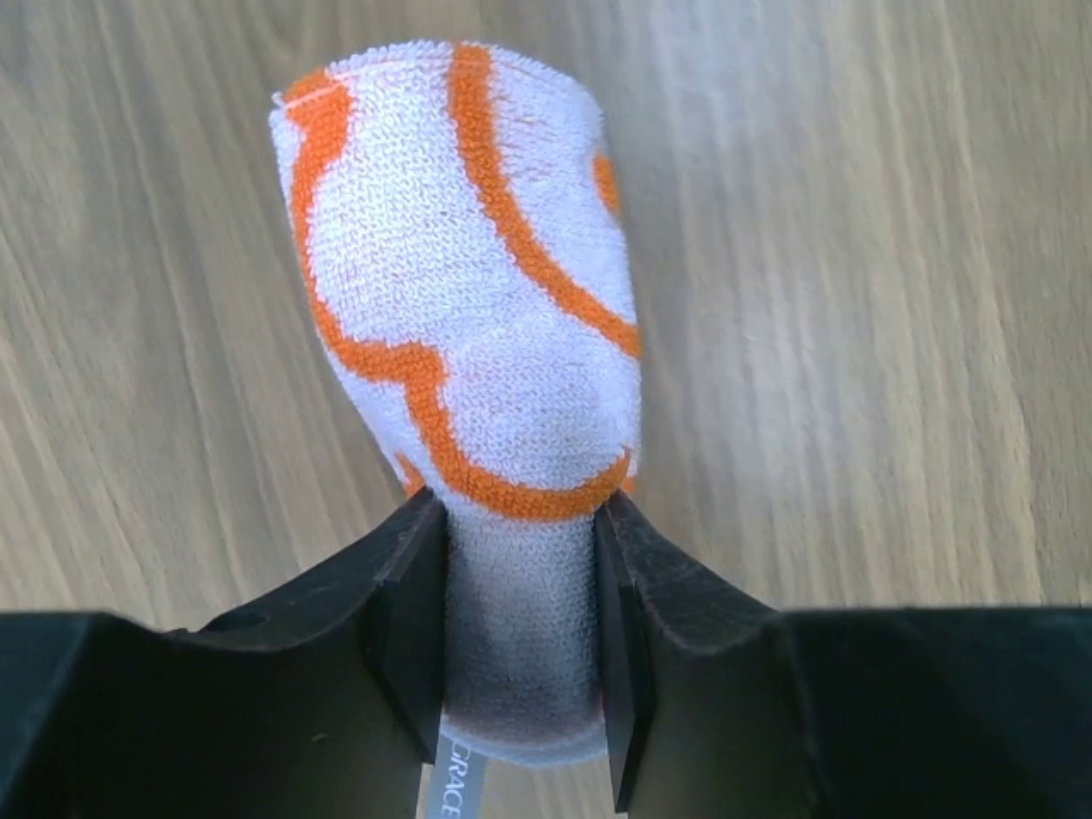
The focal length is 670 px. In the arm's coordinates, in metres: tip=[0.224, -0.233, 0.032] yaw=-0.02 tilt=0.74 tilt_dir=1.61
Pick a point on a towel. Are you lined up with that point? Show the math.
Towel: pixel (449, 180)
Going straight down, the gripper lands at: (524, 491)
Offset right in the image ≈ -0.009 m
Offset up in the image ≈ 0.061 m
Image right, in the arm's axes = (cos(yaw), sin(yaw)) = (cos(-0.02), sin(-0.02)) = (1.000, -0.020)
Image up, in the arm's axes = (-sin(yaw), cos(yaw)) = (0.020, 1.000)
Move = offset right × image right + offset up × image up = -0.009 × (1.000, -0.020) + 0.061 × (0.020, 1.000) = (-0.008, 0.061) m
New position = tip + move = (0.224, -0.233) + (-0.008, 0.061) = (0.216, -0.172) m
Distance to move = √((-0.008)² + 0.061²) = 0.062 m
Lined up (within 0.02 m)? 0.062 ≥ 0.02, so no
